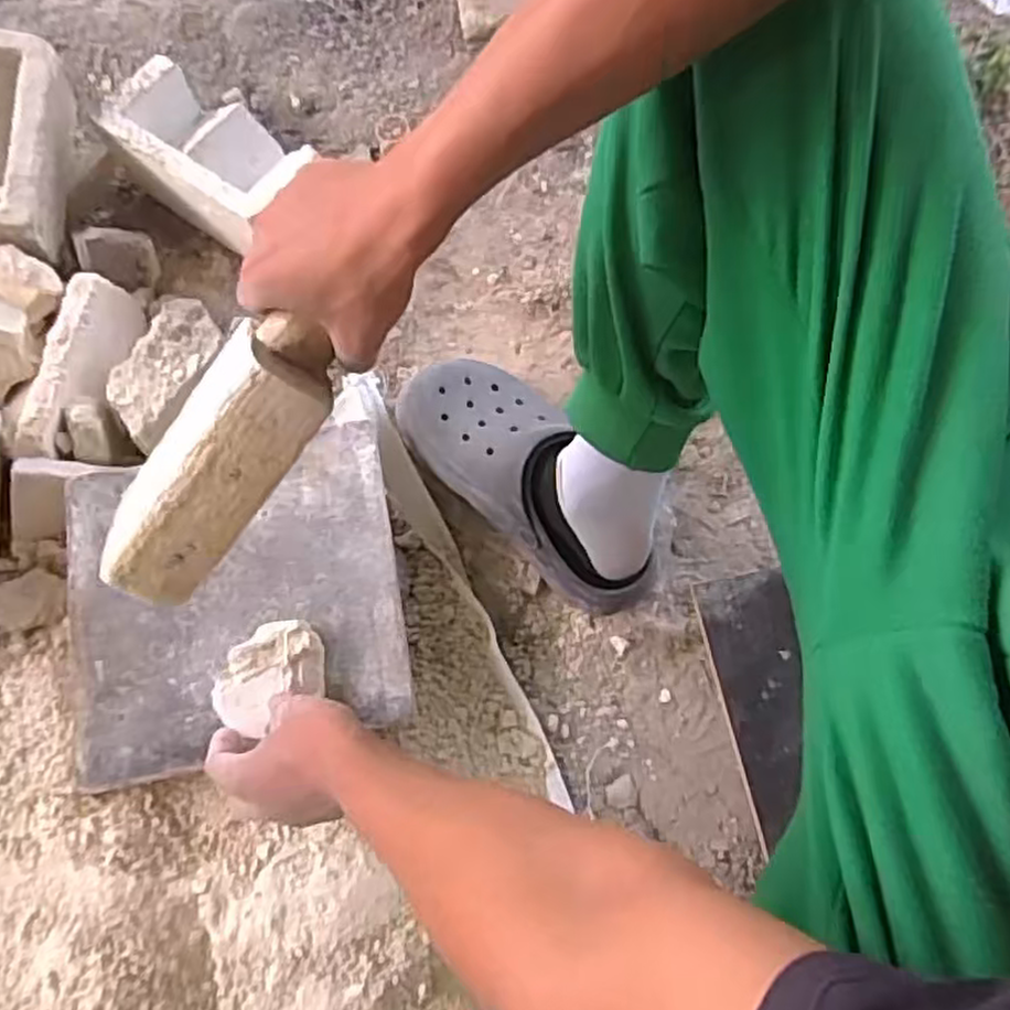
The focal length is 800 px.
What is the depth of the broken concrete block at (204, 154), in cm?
79.7
